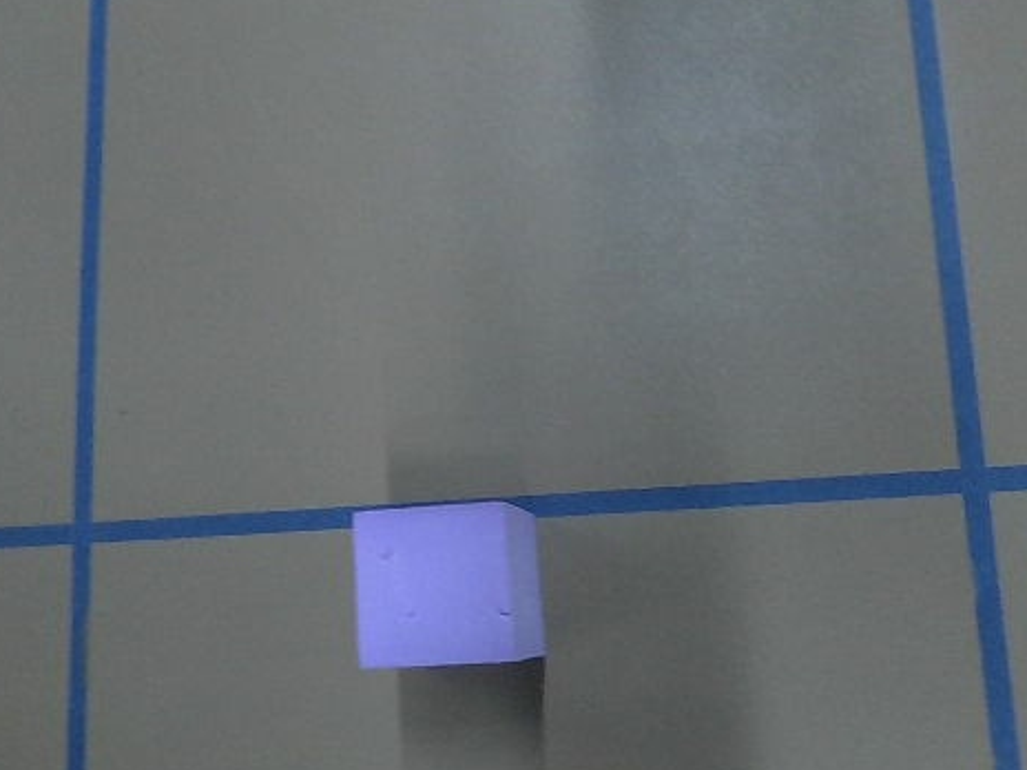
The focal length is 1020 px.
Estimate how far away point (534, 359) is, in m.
0.46
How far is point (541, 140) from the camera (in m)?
0.47
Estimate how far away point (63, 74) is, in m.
0.53
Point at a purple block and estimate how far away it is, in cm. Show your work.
Location: (443, 574)
Edges: (358, 589), (539, 580)
Size in the image = √((539 − 358)² + (589 − 580)²) = 181 px
Actual size ≈ 7.5 cm
Depth = focal length × actual size ÷ size in the image = 1020 × 7.5 ÷ 181 = 42.3 cm
